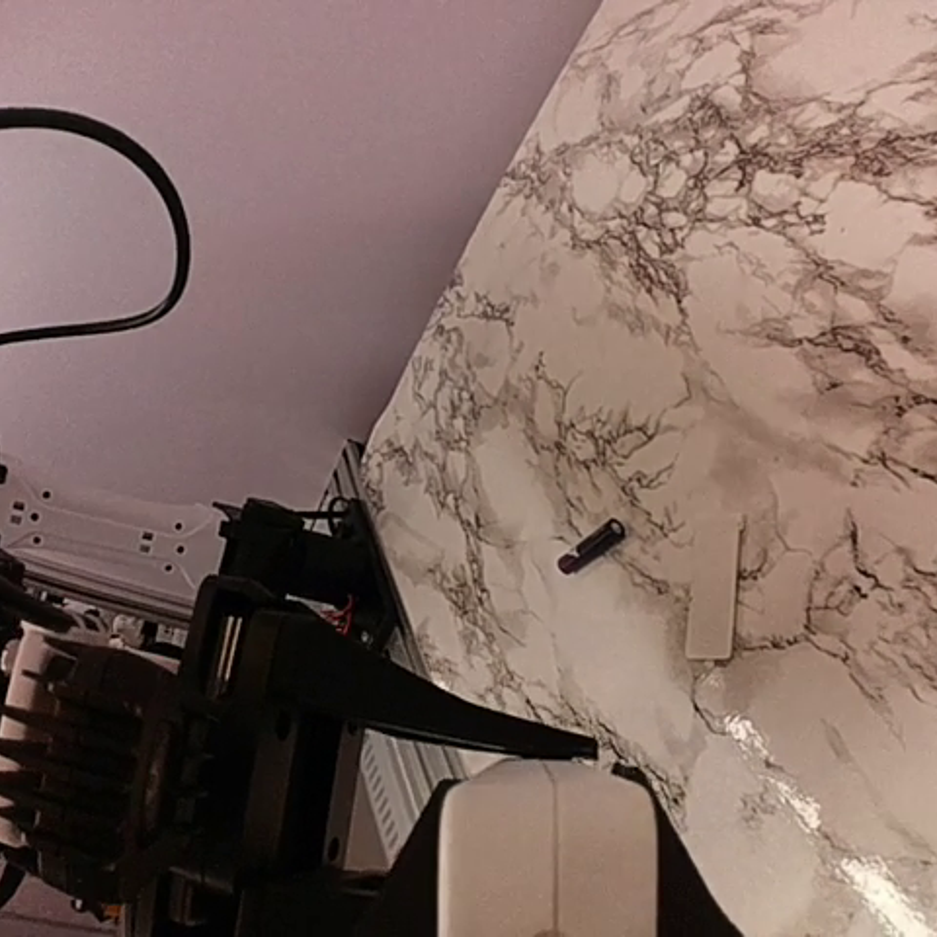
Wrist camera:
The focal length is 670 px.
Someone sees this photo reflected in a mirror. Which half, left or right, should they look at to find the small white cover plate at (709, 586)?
left
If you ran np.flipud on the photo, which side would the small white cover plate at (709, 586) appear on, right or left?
right
